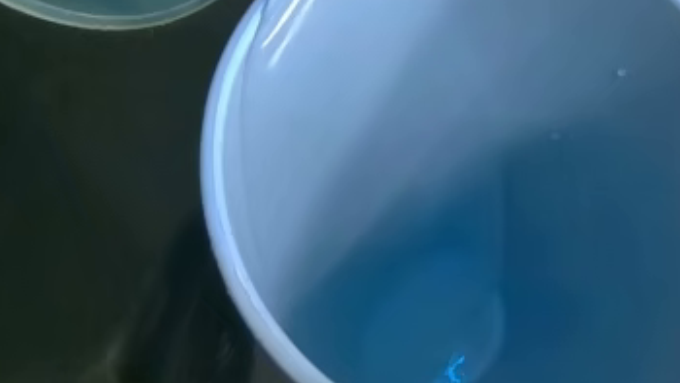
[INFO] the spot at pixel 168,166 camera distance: 25.3 centimetres
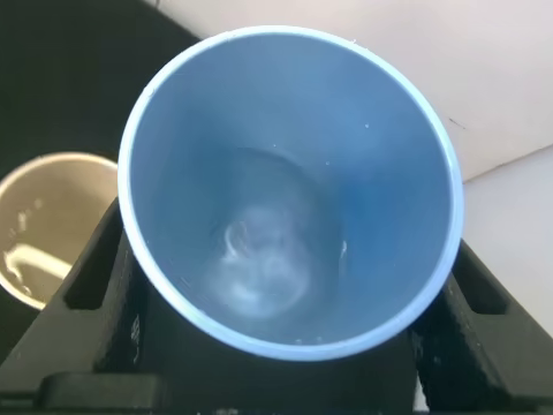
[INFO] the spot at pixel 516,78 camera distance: 35.2 centimetres
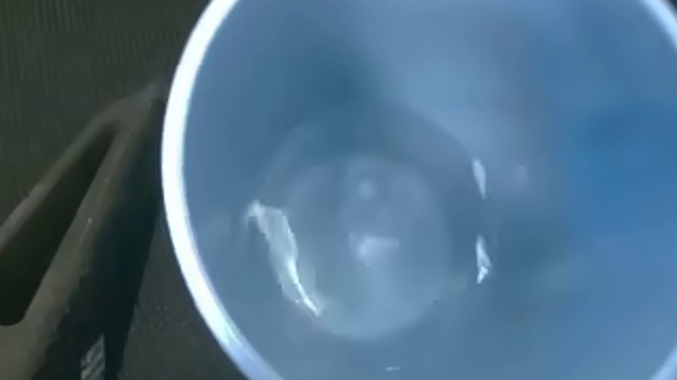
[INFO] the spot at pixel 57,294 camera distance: 8.5 centimetres
